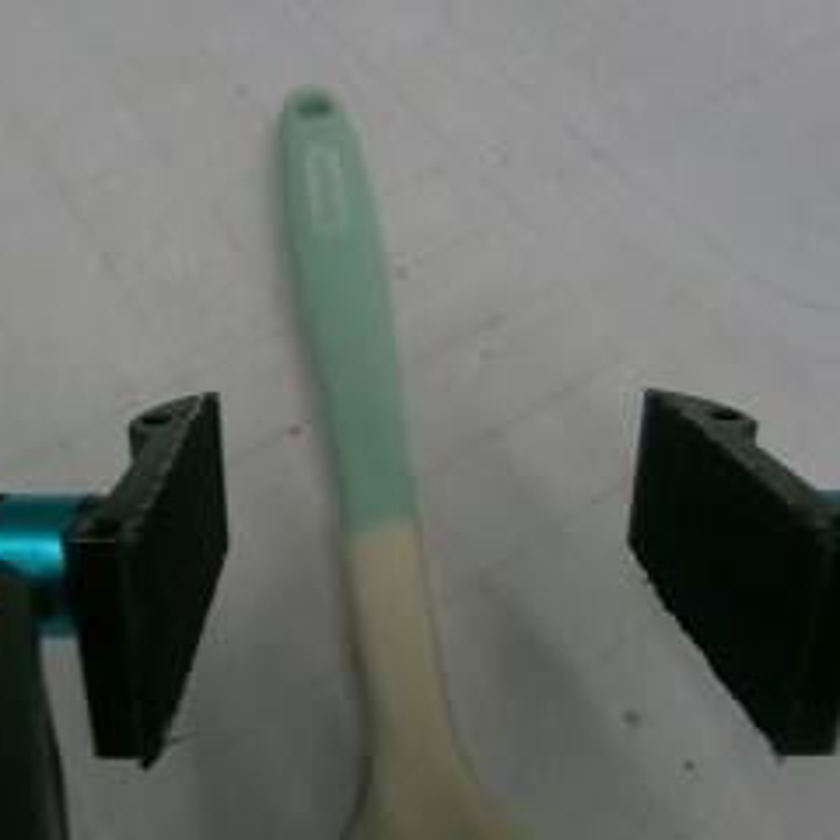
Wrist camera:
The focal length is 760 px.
> Exceeds 40 millimetres in width: the green handle seen at x=323, y=183? (Y/N)
N
> Can you tell me which is farther away, the mint-handled spatula or the green handle seen at x=323, y=183?
The green handle sits farther back.
